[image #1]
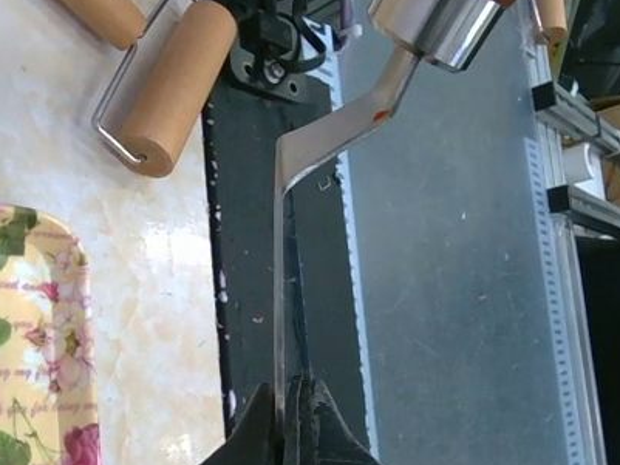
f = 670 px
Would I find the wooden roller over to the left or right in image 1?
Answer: left
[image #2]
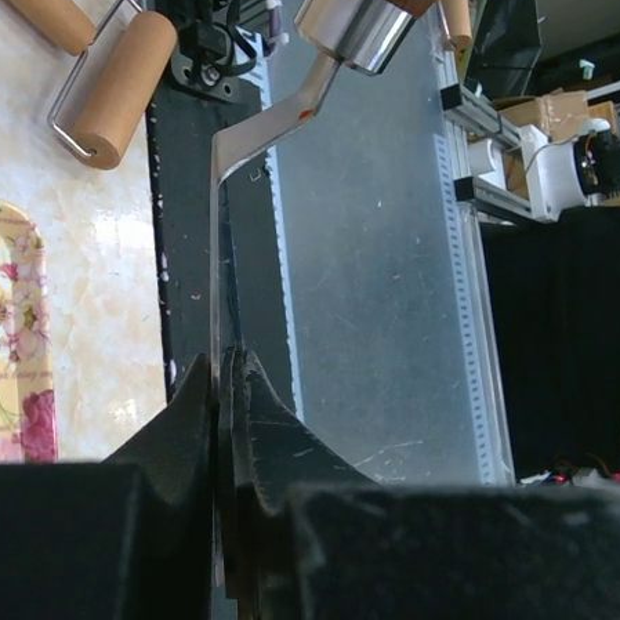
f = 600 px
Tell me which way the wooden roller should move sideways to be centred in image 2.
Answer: right
